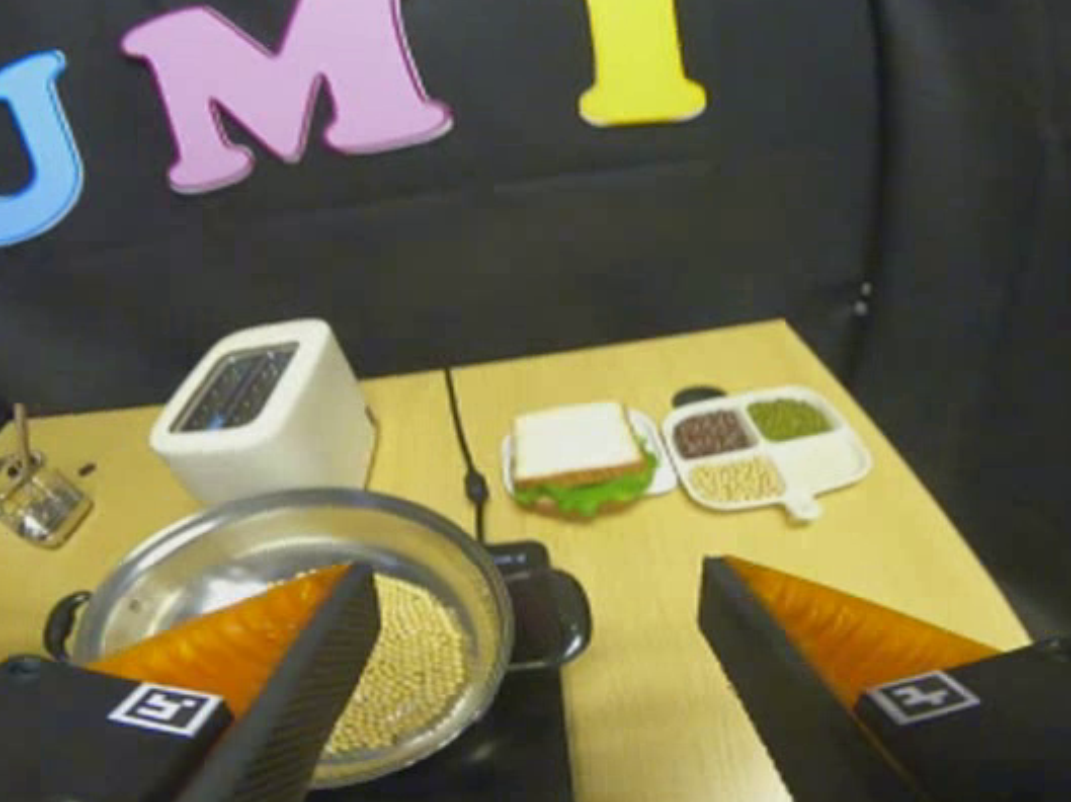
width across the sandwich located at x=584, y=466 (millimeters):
103
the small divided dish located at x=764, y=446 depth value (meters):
0.450
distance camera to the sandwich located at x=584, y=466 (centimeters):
43.2
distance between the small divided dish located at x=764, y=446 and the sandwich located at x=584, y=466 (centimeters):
14.5
